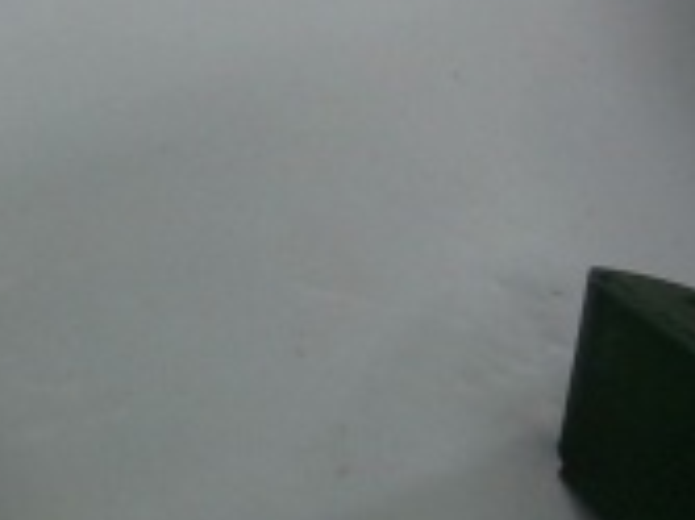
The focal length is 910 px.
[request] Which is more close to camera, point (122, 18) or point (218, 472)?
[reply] Point (218, 472).
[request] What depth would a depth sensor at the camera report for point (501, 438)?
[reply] About 109 millimeters.
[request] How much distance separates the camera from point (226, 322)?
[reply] About 110 millimeters.
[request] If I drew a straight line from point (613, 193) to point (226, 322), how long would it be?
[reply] About 55 millimeters.
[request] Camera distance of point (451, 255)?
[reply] About 120 millimeters.
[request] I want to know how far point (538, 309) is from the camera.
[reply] About 118 millimeters.
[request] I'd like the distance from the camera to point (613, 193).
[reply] About 129 millimeters.
